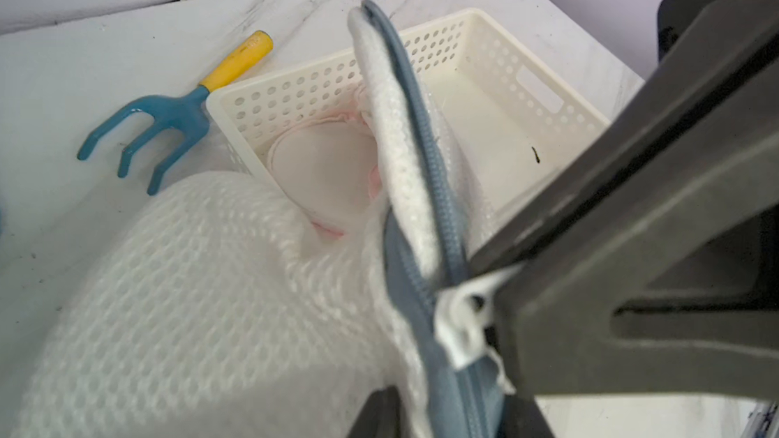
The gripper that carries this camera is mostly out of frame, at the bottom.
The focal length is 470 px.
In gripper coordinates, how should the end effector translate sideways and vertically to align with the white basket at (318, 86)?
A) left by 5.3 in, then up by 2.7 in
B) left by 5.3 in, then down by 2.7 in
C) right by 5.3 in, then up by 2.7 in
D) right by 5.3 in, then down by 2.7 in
B
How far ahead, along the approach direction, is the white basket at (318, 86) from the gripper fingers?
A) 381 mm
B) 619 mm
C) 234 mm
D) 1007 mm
A
